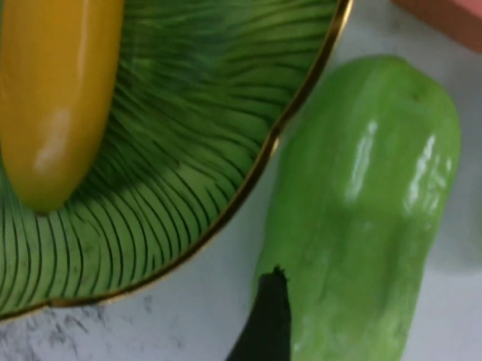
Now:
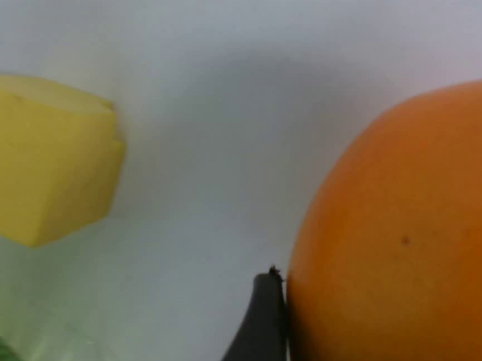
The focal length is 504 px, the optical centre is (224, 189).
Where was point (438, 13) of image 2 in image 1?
out of view
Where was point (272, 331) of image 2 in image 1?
on the gripper
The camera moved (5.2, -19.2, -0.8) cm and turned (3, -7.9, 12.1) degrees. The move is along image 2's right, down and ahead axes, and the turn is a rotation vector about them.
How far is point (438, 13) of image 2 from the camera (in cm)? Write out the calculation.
Same point in image 1: out of view, so can't triangulate
Depth ~ 13.2 cm
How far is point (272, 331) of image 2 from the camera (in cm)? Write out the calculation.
Same point in image 1: it moves with the camera, so can't triangulate
Depth ~ 9.1 cm
